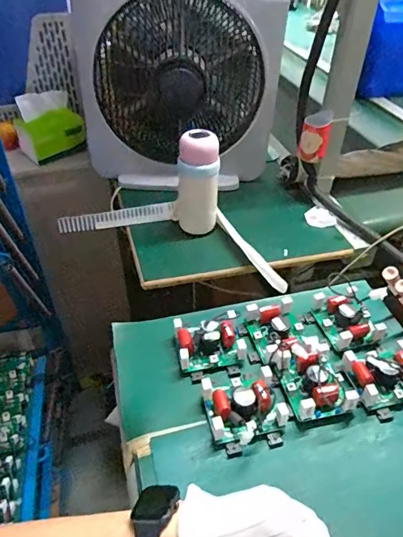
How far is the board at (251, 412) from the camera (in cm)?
50.2
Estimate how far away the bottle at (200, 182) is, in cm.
76.4
